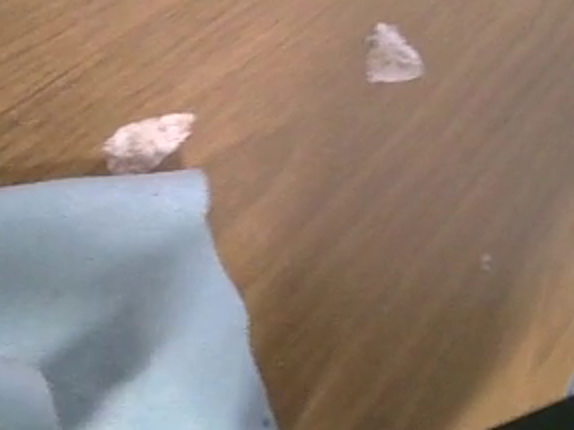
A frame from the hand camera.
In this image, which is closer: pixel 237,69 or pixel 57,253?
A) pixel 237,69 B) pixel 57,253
B
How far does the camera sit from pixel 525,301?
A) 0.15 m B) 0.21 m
B
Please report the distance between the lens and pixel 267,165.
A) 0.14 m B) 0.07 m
A
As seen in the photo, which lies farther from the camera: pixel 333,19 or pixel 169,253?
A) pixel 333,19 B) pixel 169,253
A
